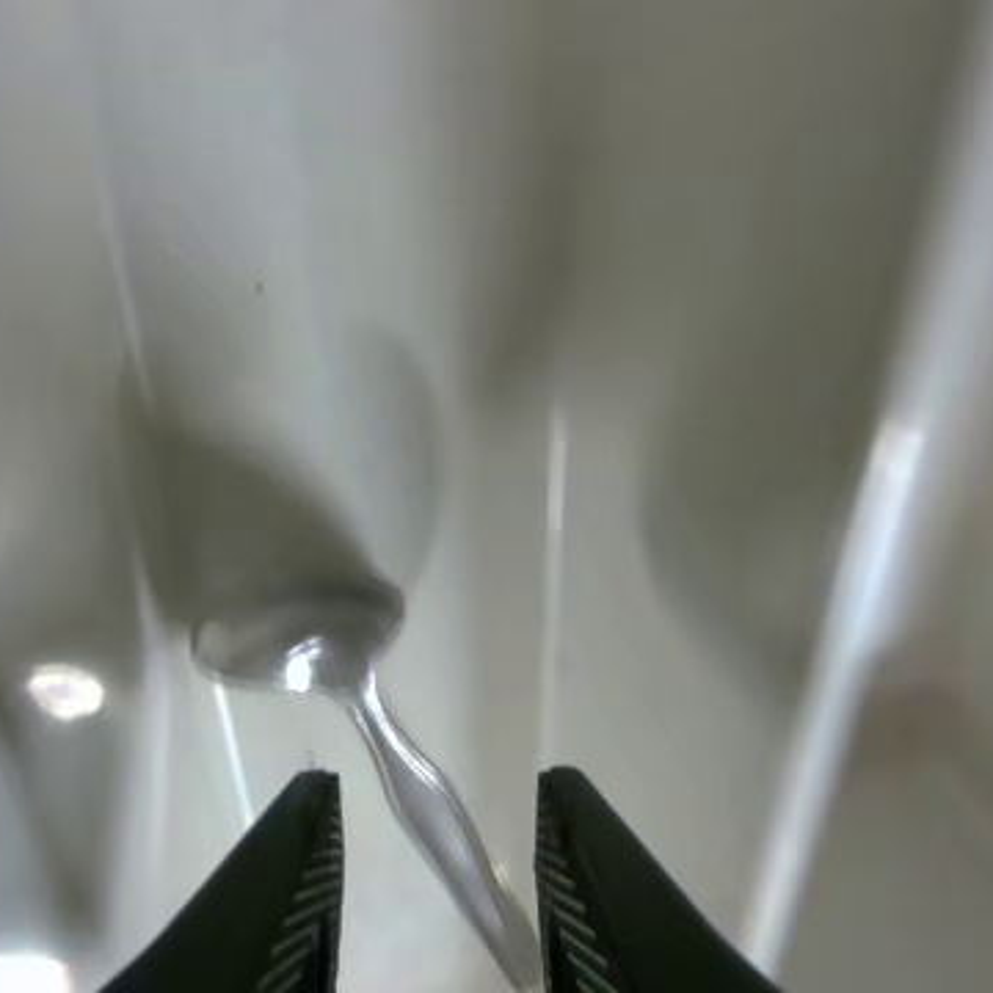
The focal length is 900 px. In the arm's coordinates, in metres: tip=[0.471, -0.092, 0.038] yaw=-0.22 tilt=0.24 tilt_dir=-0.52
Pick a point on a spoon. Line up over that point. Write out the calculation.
Spoon: pixel (307, 641)
Going straight down, the gripper lands at: (377, 597)
Error right in the picture ≈ -0.010 m
Error up in the picture ≈ -0.006 m
Picture right, in the arm's axes = (cos(yaw), sin(yaw)) = (cos(-0.22), sin(-0.22)) = (0.976, -0.218)
Picture up, in the arm's axes = (-sin(yaw), cos(yaw)) = (0.218, 0.976)
Move = error right × picture right + error up × picture up = -0.010 × (0.976, -0.218) + (-0.006) × (0.218, 0.976) = (-0.011, -0.004) m
New position = tip + move = (0.471, -0.092) + (-0.011, -0.004) = (0.460, -0.096) m
Distance to move = √((-0.011)² + (-0.004)²) = 0.012 m
Lined up before the move (within 0.02 m)? 0.012 < 0.02, so yes
